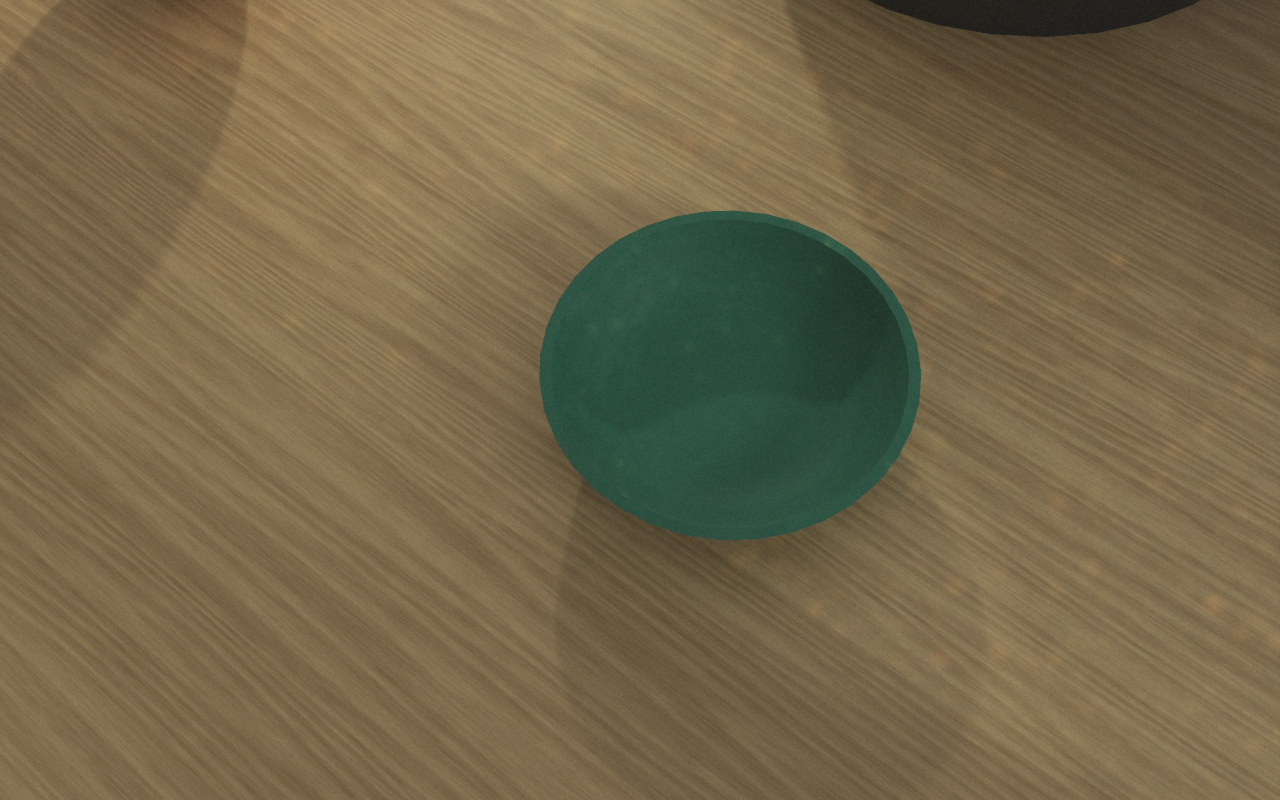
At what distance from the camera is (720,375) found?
32.4 cm

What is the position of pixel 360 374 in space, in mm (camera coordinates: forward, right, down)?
(332, -76, -7)

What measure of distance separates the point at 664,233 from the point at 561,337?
4.2cm

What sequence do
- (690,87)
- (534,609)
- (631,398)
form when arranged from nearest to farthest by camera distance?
(534,609), (631,398), (690,87)

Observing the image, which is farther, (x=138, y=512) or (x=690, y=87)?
(x=690, y=87)

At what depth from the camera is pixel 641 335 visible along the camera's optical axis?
1.083 ft

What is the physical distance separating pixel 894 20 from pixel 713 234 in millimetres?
115

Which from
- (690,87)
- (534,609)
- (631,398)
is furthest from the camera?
(690,87)

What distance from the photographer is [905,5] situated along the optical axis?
388 mm

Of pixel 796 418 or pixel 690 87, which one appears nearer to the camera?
pixel 796 418

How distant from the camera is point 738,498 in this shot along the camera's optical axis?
12.03 inches

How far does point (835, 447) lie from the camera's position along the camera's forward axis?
31.1 cm

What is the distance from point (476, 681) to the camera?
0.953ft

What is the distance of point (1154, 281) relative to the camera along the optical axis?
13.37 inches

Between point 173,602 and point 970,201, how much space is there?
244 millimetres

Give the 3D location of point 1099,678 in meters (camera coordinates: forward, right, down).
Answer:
(0.287, 0.108, 0.066)

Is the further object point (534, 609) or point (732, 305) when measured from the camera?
point (732, 305)

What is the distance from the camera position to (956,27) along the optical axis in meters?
0.387

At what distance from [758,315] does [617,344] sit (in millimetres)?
40

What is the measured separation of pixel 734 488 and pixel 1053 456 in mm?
84

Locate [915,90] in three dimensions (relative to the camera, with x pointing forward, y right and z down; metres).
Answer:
(0.376, 0.085, -0.096)

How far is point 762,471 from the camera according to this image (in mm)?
310

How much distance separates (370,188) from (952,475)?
188 millimetres
